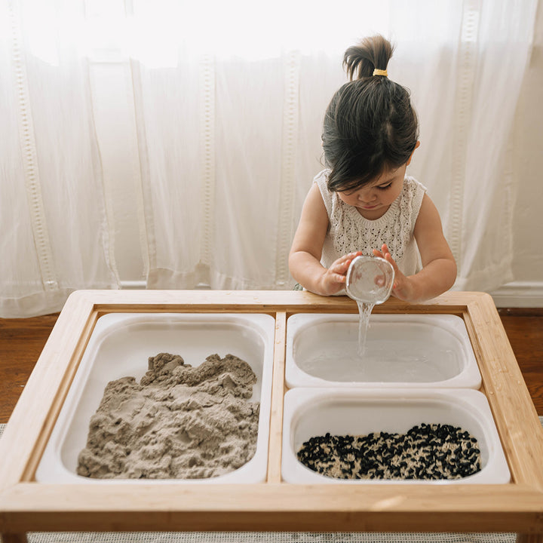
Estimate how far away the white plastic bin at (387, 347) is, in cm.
123.3
